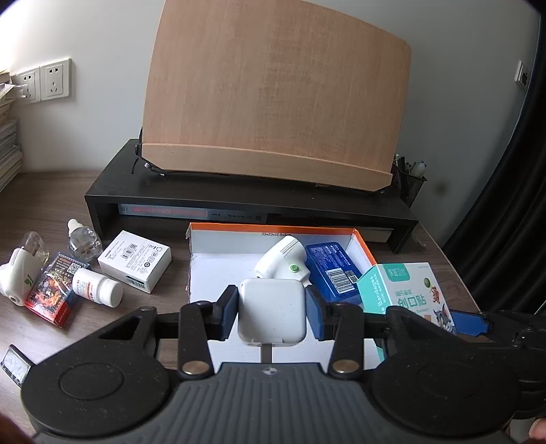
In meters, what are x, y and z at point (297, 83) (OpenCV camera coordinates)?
(0.035, -0.205, 0.304)

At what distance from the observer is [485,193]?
55.7cm

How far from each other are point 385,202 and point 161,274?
346mm

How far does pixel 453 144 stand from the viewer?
0.520 metres

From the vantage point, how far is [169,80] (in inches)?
10.67

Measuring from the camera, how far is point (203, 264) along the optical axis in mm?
311

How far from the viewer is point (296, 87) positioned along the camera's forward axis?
0.306 m

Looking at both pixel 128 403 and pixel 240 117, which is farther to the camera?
pixel 240 117

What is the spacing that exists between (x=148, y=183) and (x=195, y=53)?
18.4 cm

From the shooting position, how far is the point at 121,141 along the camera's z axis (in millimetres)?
416

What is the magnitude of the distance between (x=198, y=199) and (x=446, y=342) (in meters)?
0.281

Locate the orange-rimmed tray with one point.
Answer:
[361, 239]

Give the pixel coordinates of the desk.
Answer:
(44, 202)

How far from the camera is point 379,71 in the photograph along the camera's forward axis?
1.012 ft

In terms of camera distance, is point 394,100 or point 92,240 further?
point 394,100

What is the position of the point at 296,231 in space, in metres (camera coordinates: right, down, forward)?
(0.031, -0.003, 0.330)

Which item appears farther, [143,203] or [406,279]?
[143,203]

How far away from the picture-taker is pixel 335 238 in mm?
349

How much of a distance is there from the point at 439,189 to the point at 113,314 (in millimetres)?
789
